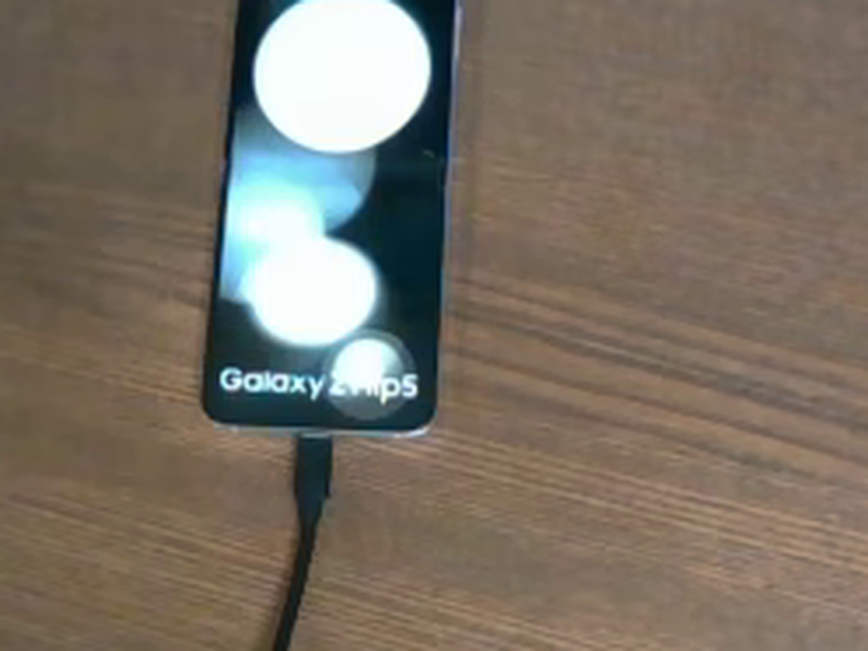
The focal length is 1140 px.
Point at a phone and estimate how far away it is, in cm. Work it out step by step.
Position in the image: (320, 358)
Edges: (224, 177), (447, 189)
Size in the image = √((447 − 224)² + (189 − 177)²) = 223 px
Actual size ≈ 7.0 cm
Distance from the camera = focal length × actual size ÷ size in the image = 1140 × 7.0 ÷ 223 = 35.8 cm
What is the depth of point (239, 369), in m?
0.346
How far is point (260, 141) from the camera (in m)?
0.361
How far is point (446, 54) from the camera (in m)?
0.360
